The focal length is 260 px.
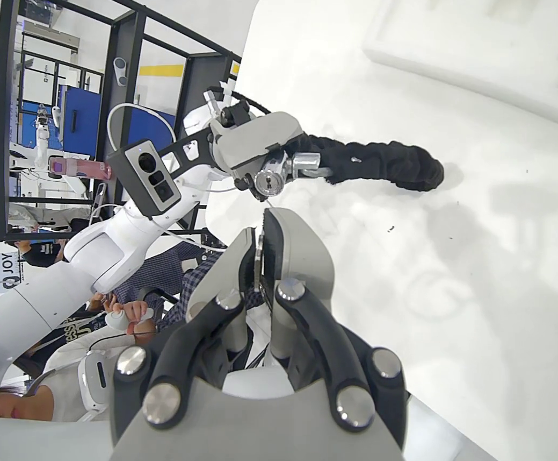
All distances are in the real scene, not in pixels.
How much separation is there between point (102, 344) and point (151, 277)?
473mm

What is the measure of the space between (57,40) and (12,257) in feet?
12.070

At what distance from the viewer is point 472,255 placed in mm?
335

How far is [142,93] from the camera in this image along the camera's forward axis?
2.650m

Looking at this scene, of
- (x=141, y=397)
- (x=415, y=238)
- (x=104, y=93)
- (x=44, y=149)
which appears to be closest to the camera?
(x=141, y=397)

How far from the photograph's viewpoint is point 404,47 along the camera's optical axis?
0.343 m

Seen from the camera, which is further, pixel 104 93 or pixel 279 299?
pixel 104 93

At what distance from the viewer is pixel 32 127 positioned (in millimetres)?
2864

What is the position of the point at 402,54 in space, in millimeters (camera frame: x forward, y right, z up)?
(344, 170, 243)

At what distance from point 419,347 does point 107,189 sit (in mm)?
1212

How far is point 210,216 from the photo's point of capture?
726 millimetres

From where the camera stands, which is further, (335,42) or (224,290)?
(335,42)

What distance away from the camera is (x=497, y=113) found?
30.9 centimetres

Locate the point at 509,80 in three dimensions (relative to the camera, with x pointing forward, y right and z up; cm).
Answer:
(27.3, 25.9, 16.8)

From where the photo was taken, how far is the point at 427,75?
0.341 meters

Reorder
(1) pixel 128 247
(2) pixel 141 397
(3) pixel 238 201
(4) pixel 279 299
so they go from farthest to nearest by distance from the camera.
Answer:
(3) pixel 238 201
(1) pixel 128 247
(4) pixel 279 299
(2) pixel 141 397

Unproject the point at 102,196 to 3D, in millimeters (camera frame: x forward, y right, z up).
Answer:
(1055, -769, 147)

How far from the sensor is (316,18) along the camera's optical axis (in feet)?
1.539

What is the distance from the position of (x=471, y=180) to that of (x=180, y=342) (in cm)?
39.4

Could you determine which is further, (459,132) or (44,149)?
(44,149)

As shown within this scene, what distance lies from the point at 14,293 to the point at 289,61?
0.647m

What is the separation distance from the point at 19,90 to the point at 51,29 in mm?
1613

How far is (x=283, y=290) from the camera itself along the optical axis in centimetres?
8.9
